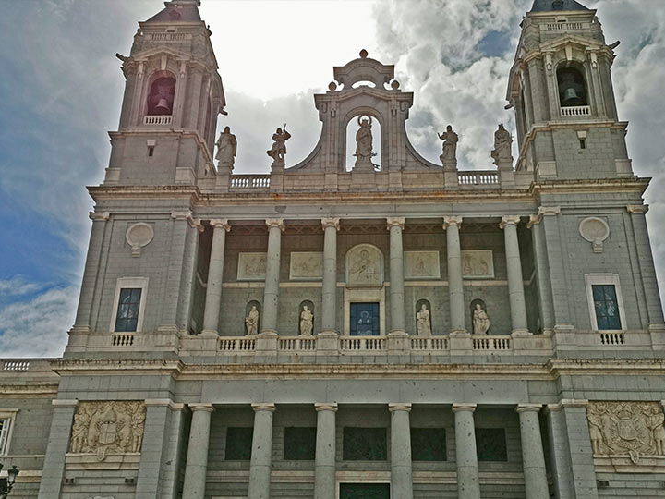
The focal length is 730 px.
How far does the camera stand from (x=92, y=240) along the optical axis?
30.3 metres

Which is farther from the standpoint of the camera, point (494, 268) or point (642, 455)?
point (494, 268)

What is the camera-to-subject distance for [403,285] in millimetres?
29528

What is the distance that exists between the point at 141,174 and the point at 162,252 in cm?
403

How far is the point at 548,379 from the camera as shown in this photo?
27134 mm

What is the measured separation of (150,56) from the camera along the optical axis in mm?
33923

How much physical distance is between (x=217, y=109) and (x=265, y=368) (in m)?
15.8

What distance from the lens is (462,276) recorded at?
99.5 feet

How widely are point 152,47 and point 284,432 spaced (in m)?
18.8

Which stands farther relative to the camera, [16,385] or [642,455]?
[16,385]

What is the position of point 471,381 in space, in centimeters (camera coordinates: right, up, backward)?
(522, -495, -2722)

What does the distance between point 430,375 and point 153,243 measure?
12512mm

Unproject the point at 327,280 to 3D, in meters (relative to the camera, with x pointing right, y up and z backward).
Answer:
(-0.21, -1.26, -29.58)

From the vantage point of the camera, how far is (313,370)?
2754 centimetres

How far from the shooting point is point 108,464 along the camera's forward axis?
26.2 meters

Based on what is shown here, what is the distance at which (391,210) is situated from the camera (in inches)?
1210

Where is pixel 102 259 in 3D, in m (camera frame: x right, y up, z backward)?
(-9.47, -0.40, -29.95)

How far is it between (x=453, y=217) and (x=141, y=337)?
13.6 m

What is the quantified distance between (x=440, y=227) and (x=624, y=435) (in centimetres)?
1130

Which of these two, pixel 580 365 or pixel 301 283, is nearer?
pixel 580 365

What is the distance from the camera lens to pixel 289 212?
31.1m
